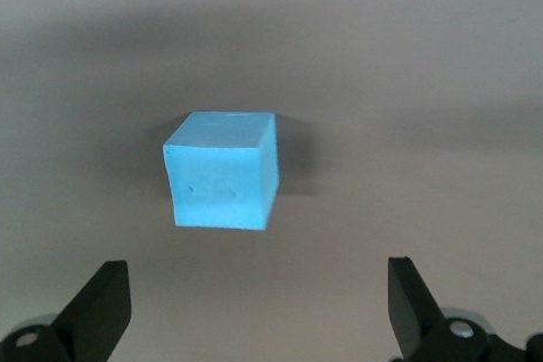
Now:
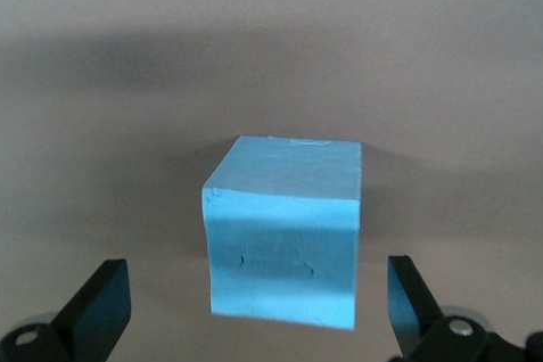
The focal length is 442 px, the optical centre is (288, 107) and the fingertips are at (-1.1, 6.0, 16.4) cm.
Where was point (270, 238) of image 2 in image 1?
[208, 174]
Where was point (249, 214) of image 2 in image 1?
[194, 160]
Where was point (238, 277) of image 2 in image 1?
[189, 200]
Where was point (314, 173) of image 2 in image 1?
[237, 133]
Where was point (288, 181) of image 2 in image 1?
[220, 139]
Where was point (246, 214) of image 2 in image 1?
[192, 160]
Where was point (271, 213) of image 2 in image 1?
[209, 159]
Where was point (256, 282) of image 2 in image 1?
[200, 203]
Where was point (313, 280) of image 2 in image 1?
[237, 200]
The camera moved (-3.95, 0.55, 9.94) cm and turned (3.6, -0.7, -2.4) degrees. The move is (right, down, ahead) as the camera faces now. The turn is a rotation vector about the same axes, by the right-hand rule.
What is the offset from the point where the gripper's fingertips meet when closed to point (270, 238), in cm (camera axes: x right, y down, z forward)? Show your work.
Match in image 1: (208, 174)
Lens distortion: small
Corrected for the turn = (208, 174) rotated by (-3.6, 0.7, 2.4) degrees = (209, 199)
Shift in x = 209 - 270 = -61 px
Pixels from centre = 209 - 288 = -79 px
Depth = (focal length * move right - pixels from centre * move ahead) / shift = (442 * (-3.95) - (-79) * 9.94) / (-61) = (-1745.9 - (-785.26)) / (-61) = -960.64 / (-61) = 15.7 cm
Right of the camera = (x - centre x) * depth / focal length = (270 - 288) * 15.7 / 442 = -0.6 cm
Down from the camera = (y - centre y) * depth / focal length = (238 - 107) * 15.7 / 442 = 4.7 cm
From the fingertips = (right, down, depth) - fingertips = (-0.6, 4.7, 15.7) - (-1.1, 6.0, 16.4) = (0.5, -1.3, -0.7) cm
Between the fingers? maybe
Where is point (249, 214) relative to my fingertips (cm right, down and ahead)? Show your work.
Match in image 1: (194, 160)
Lens distortion: small
Corrected for the turn = (194, 160) rotated by (-3.6, 0.7, 2.4) degrees = (196, 184)
Shift in x = 196 - 249 = -53 px
Pixels from centre = 196 - 288 = -92 px
Depth = (focal length * move right - pixels from centre * move ahead) / shift = (442 * (-3.95) - (-92) * 9.94) / (-53) = (-1745.9 - (-914.48)) / (-53) = -831.42 / (-53) = 15.7 cm
Right of the camera = (x - centre x) * depth / focal length = (249 - 288) * 15.7 / 442 = -1.4 cm
Down from the camera = (y - centre y) * depth / focal length = (214 - 107) * 15.7 / 442 = 3.8 cm
From the fingertips = (right, down, depth) - fingertips = (-1.4, 3.8, 15.7) - (-1.1, 6.0, 16.4) = (-0.3, -2.2, -0.7) cm
Between the fingers? no
